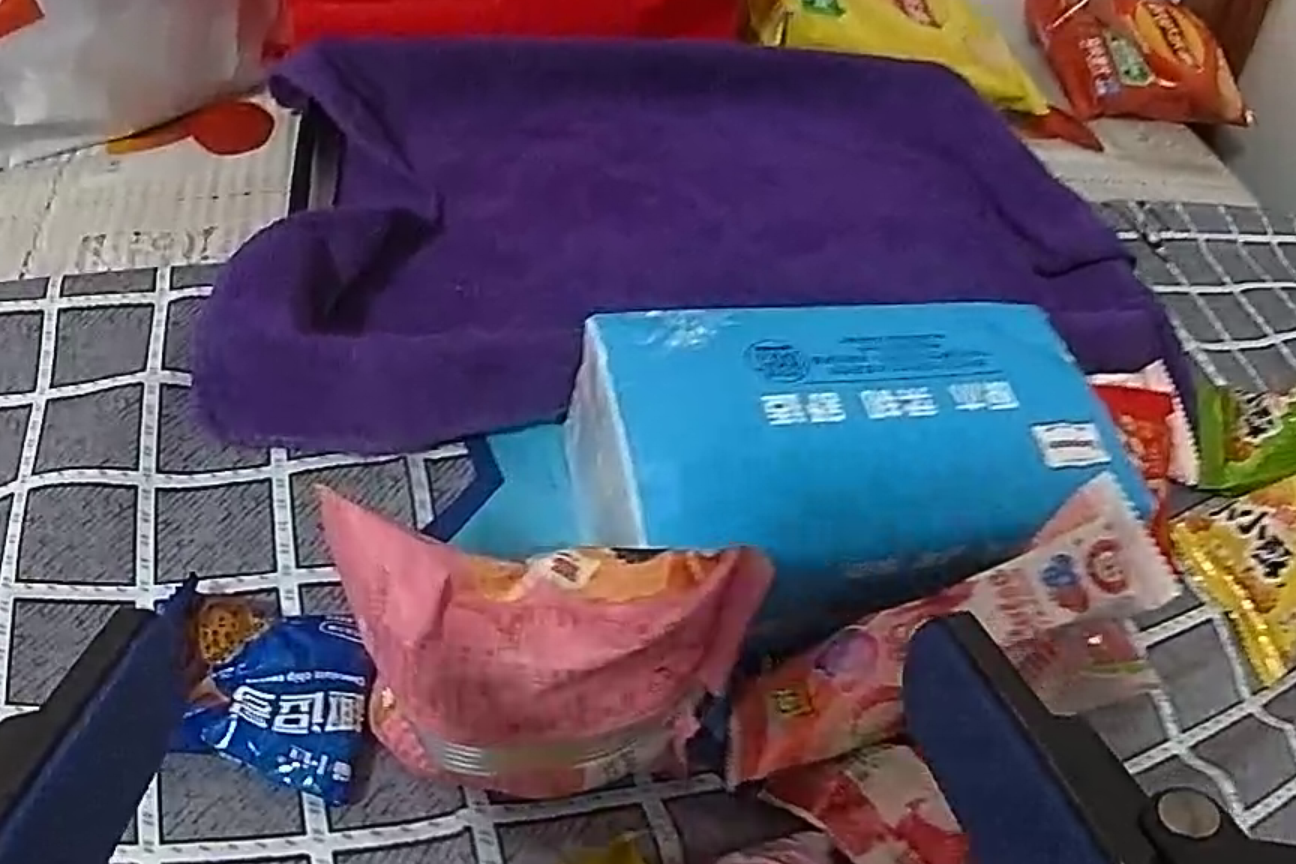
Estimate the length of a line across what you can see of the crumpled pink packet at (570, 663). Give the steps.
True size ≈ 7.9 cm
Endpoints: (361, 635), (726, 684)
Size in the image = √((726 - 361)² + (684 - 635)²) = 368 px
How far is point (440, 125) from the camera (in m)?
0.411
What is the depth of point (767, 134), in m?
0.432
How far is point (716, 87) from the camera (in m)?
0.433
